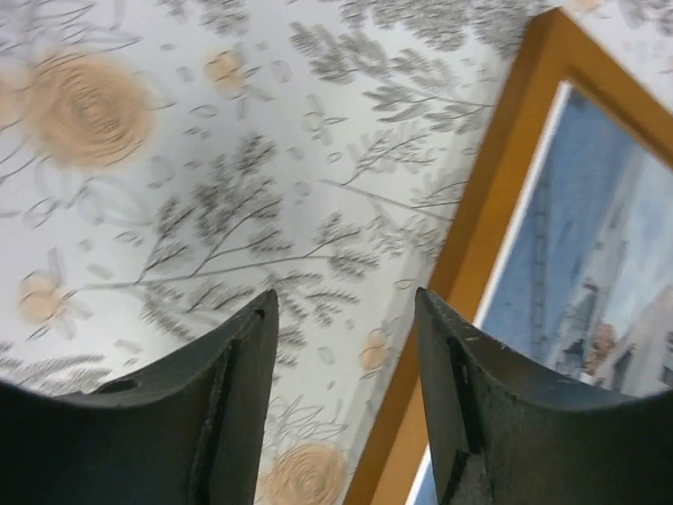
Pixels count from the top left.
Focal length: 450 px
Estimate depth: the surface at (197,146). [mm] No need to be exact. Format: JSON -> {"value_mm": 177}
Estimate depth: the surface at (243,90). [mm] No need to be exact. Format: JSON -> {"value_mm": 181}
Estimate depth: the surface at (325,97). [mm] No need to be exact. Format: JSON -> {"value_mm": 195}
